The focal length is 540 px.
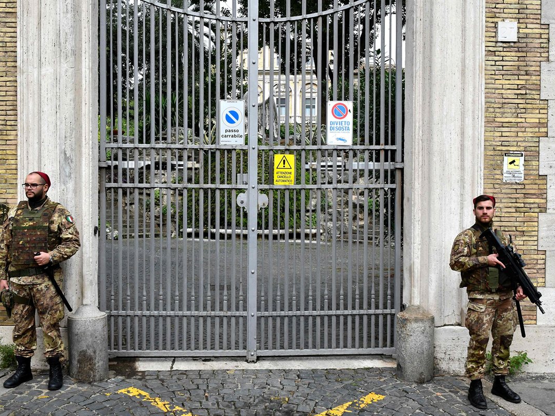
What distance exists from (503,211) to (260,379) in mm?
3007

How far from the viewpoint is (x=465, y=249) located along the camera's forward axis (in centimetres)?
476

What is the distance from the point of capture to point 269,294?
19.0 feet

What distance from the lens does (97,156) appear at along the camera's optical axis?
557 centimetres

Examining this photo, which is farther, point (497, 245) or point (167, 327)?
point (167, 327)

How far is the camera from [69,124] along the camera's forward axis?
17.5 ft

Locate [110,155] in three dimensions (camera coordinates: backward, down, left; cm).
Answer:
(-568, -55, 175)

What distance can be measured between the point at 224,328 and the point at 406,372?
193cm

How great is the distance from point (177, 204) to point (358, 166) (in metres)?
1.95

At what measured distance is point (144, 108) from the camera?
5628 mm

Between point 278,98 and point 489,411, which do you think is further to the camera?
point 278,98

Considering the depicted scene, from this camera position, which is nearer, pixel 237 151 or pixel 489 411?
pixel 489 411

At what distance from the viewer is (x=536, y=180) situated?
5661mm

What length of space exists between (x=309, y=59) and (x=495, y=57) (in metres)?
1.91

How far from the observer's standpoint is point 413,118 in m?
5.63

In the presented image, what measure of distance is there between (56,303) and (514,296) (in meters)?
4.11

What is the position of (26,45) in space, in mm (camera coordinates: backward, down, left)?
(-5324, -1597, 2463)

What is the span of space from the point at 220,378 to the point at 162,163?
228cm

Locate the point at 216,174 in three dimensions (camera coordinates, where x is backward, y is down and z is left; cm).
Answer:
(-577, -36, 65)

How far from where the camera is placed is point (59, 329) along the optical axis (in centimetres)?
516

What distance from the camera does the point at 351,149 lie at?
579 cm
